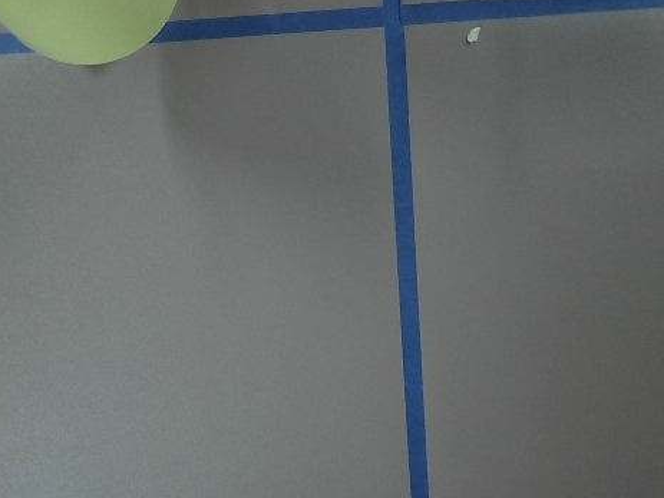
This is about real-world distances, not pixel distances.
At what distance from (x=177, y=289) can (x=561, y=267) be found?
20.1 cm

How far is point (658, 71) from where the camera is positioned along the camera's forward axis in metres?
0.346

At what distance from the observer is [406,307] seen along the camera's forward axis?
35.1cm

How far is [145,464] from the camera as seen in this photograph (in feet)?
1.155

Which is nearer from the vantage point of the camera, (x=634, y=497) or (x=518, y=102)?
(x=518, y=102)

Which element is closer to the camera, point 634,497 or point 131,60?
point 131,60

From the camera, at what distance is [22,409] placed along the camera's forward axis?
1.136ft

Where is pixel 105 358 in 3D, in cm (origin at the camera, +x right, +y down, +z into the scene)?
(-11.9, 5.7, 34.6)

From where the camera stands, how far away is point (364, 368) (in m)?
0.353

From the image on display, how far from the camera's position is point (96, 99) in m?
0.334

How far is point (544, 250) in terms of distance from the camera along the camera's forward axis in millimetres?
351

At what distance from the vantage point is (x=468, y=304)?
1.155ft

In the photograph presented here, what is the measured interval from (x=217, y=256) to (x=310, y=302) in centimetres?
5.4

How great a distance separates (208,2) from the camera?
0.332 meters

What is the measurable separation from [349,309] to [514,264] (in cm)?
8.9

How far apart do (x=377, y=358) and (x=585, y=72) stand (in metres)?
0.180

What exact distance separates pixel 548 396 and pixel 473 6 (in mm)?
206

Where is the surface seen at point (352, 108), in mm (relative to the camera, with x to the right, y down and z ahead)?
(10, -71, 340)

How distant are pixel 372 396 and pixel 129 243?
0.150m

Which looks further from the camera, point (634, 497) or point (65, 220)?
point (634, 497)

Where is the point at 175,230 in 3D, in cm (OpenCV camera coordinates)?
(-8.0, -1.0, 34.1)
